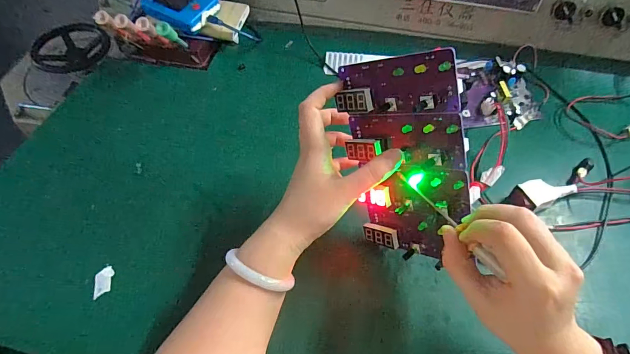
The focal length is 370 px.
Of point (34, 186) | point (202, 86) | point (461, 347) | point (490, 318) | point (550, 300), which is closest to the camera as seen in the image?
point (550, 300)

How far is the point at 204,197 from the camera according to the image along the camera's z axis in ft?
1.41

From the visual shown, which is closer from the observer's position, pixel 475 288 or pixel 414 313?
pixel 475 288

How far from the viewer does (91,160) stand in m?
0.46

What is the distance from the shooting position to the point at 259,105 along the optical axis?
53.8cm

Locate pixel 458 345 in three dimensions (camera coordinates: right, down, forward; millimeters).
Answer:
(135, 158, 347)

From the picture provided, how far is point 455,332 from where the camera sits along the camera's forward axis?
351 millimetres

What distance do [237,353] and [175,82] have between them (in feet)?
1.30

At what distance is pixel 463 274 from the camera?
11.22 inches

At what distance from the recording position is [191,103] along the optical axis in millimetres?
523

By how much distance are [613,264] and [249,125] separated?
0.45 meters

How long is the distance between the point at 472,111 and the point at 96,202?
19.33 inches

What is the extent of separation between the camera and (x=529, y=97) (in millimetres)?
513

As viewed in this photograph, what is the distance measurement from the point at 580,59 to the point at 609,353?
1.447 feet

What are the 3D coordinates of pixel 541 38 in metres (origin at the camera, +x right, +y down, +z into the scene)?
(0.327, -0.200, 0.536)

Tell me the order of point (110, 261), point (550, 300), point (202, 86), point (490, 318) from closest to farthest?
point (550, 300) < point (490, 318) < point (110, 261) < point (202, 86)

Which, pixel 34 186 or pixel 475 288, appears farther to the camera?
pixel 34 186

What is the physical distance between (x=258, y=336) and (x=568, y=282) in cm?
22.9

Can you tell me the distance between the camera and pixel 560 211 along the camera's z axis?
42.3 cm

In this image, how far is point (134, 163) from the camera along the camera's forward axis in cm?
46.3

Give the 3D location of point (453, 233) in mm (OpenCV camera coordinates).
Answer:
(109, 44, 290)

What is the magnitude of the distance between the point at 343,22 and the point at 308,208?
39.6 cm

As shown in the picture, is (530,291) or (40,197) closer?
(530,291)
